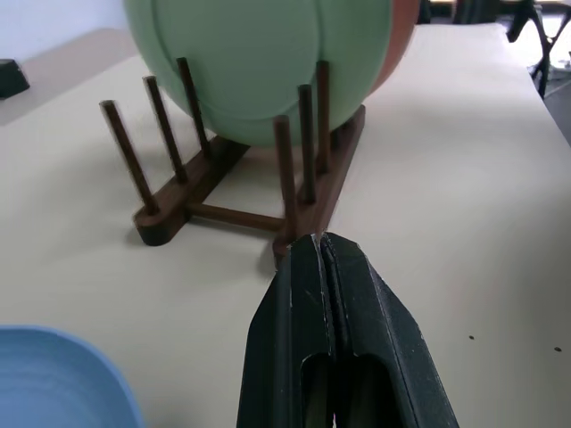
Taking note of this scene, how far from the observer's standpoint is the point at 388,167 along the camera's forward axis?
0.979ft

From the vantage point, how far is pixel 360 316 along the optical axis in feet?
0.21

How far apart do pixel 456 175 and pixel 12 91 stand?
62.1 centimetres

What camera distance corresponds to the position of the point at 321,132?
0.827 feet

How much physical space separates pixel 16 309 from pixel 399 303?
0.802 ft

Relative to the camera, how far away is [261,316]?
6.9 centimetres

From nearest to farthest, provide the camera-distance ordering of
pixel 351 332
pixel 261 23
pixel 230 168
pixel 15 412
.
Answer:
pixel 351 332 → pixel 15 412 → pixel 261 23 → pixel 230 168

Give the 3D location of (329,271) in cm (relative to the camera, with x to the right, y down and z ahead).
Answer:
(0.9, 1.2, 7.5)

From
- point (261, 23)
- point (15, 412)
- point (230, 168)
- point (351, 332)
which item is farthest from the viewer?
point (230, 168)

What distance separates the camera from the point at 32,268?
24.4 cm

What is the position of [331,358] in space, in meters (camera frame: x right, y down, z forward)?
(0.008, 0.024, 0.059)

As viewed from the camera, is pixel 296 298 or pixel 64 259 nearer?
pixel 296 298

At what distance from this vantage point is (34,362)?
17.5 centimetres

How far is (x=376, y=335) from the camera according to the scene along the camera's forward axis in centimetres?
6.1

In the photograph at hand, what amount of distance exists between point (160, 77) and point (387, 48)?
0.18 metres

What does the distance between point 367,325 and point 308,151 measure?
0.570 feet

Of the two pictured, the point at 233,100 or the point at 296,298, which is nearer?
the point at 296,298

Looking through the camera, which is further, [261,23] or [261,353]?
[261,23]

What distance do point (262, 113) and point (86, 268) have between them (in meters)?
0.17

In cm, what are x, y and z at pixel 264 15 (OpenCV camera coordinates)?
(-1.3, -12.7, 22.1)

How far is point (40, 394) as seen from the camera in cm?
16.5

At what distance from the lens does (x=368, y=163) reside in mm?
304

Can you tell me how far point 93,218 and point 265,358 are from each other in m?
0.27
